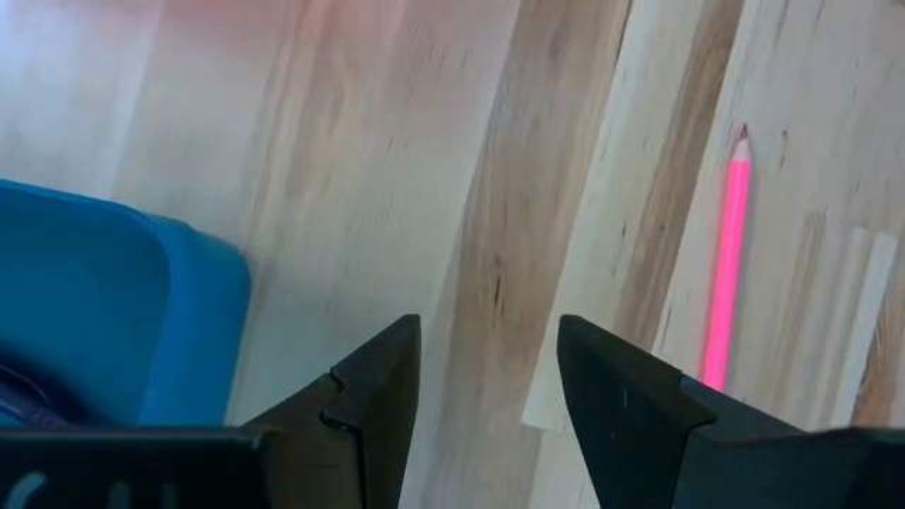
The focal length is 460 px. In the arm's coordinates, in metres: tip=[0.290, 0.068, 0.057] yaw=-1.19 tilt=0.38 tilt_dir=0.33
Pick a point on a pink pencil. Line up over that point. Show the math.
Pink pencil: pixel (740, 164)
Where the gripper would land: (478, 312)
Gap right in the image ≈ 0.107 m
Gap up in the image ≈ 0.060 m
Image right, in the arm's axes = (cos(yaw), sin(yaw)) = (cos(-1.19), sin(-1.19)) = (0.372, -0.928)
Image up, in the arm's axes = (-sin(yaw), cos(yaw)) = (0.928, 0.372)
Move = gap right × image right + gap up × image up = 0.107 × (0.372, -0.928) + 0.060 × (0.928, 0.372) = (0.095, -0.077) m
New position = tip + move = (0.290, 0.068) + (0.095, -0.077) = (0.385, -0.009) m
Length of the move = √(0.095² + (-0.077)²) = 0.122 m
Lined up before moving (within 0.02 m)? 0.122 ≥ 0.02, so no
